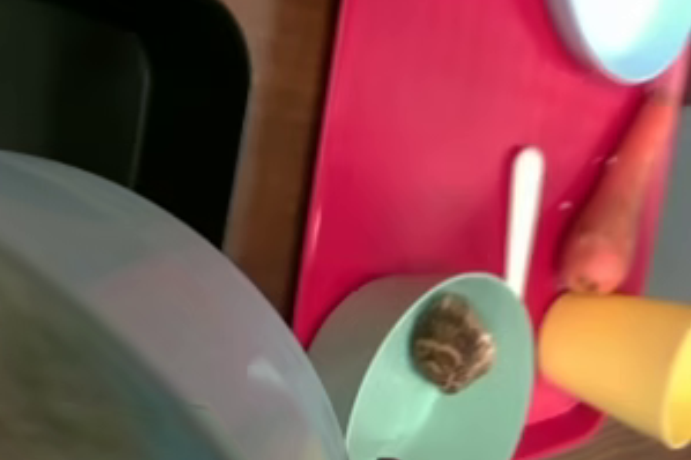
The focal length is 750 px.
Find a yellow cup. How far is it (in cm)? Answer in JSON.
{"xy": [632, 352], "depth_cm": 38.4}
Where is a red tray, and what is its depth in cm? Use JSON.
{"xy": [458, 86], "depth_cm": 34.0}
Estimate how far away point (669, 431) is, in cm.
38.1
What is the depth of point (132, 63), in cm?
23.2
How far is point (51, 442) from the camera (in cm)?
12.1
